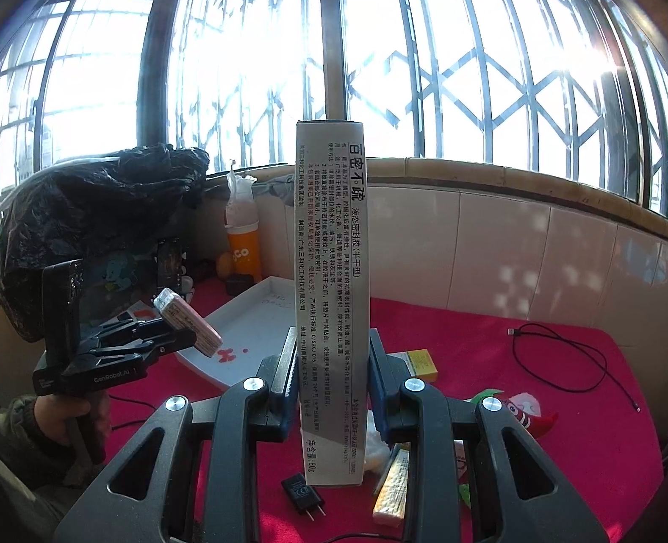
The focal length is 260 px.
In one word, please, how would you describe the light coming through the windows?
Bright
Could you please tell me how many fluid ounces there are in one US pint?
There are 16 US fluid ounces in one US pint.
Who's closer to the camera, the black charger at (302, 497) or point (308, 58)? Reply in plain English.
That's the black charger at (302, 497).
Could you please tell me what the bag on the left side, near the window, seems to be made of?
It seems to be made of thin, shiny black plastic.
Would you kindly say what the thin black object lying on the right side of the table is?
A black cable
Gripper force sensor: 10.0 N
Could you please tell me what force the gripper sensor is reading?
10.0 N
Which is closer to where the photo was taken from, the tall grey sealant box at (332, 301) or point (504, 162)? Reply in plain English.
That's the tall grey sealant box at (332, 301).
